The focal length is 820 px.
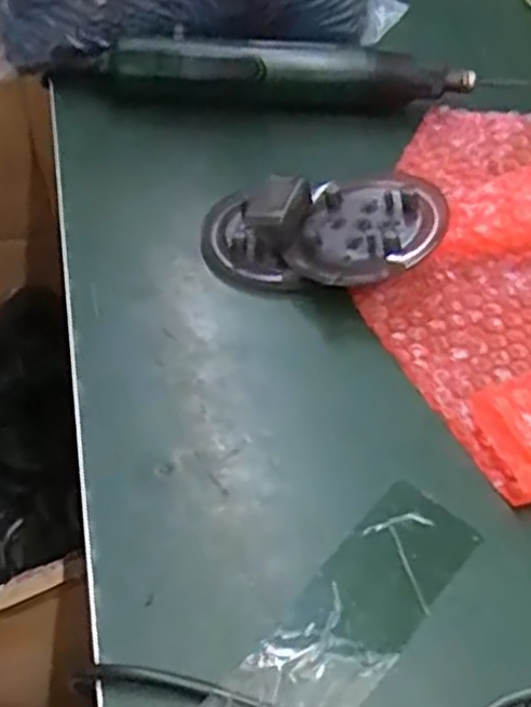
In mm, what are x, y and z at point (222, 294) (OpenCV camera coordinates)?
(-23, -31, 450)

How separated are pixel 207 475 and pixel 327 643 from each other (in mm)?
92

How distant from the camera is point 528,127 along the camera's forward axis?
1.765 ft

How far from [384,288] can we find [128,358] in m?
0.14

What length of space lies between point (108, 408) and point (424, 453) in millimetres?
149

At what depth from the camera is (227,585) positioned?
326 mm

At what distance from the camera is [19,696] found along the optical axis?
0.52m

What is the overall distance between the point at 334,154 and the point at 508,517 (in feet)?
1.01

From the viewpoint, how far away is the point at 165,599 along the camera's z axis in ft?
1.05

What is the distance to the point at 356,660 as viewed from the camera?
0.30 m

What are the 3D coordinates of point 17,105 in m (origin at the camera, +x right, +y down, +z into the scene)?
(-0.239, -0.237, 0.804)

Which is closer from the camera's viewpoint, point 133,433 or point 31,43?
point 133,433

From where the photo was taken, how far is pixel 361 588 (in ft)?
1.07

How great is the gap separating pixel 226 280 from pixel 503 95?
9.65 inches

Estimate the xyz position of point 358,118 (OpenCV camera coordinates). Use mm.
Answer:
(64, -159, 572)

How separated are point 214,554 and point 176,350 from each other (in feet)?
0.40

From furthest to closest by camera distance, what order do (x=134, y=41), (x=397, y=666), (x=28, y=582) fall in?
(x=134, y=41)
(x=28, y=582)
(x=397, y=666)

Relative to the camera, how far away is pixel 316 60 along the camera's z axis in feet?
1.84

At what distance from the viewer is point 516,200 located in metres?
0.44

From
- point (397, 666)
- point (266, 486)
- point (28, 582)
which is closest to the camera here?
point (397, 666)

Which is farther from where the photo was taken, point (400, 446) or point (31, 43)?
point (31, 43)

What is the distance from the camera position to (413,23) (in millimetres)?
675
